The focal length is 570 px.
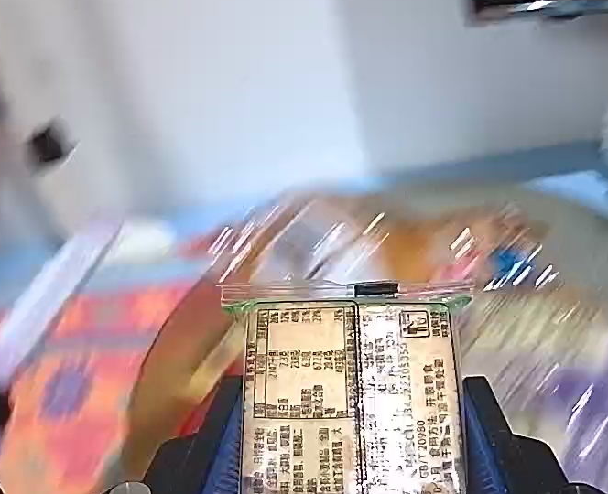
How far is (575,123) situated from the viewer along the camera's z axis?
1.508 feet

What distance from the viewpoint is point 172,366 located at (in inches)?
10.60

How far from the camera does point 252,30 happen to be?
1.417 feet

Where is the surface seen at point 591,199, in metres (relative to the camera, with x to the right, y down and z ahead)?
(0.227, -0.038, 0.404)

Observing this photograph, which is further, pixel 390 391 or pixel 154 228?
pixel 154 228

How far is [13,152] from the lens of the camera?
1.666 feet

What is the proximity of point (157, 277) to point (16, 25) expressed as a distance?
26.4 centimetres

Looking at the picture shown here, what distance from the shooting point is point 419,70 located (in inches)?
17.49

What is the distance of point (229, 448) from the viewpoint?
0.10m

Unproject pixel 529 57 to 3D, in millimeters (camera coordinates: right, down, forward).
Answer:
(187, -160, 426)

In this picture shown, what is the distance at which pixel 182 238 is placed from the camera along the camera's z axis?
493mm

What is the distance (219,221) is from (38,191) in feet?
0.66

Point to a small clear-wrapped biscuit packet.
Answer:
[351,423]

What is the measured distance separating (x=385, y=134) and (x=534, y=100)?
0.14 metres

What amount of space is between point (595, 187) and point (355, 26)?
0.24 meters

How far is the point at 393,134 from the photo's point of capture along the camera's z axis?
48.3cm

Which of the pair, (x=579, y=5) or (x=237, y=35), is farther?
(x=237, y=35)

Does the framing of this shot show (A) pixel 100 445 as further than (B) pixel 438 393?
Yes
